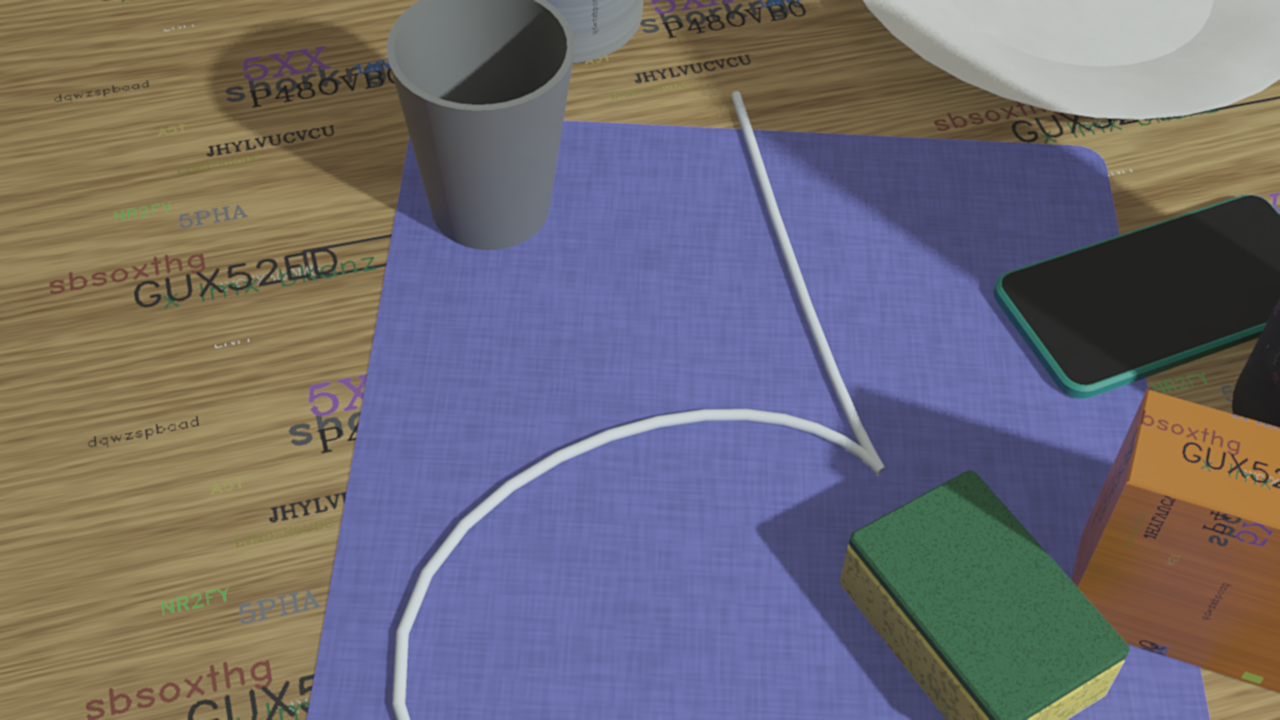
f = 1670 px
need distance the phone at 1149,296 to the sponge at 980,608
In inches, please.
=> 7.7 inches
need distance the spot at 1257,357 to the spot at 1047,623
In inches, please.
=> 6.2 inches
need distance the cup at 484,145 to the spot at 543,121
In inches, please.
=> 1.0 inches
need distance the spot at 1109,288 to the spot at 504,134
In inches, please.
=> 10.4 inches
need distance the spot at 846,400 to the spot at 1105,371
In inches, please.
=> 4.2 inches
Range to the sponge at 980,608, in inches?
=> 22.9 inches
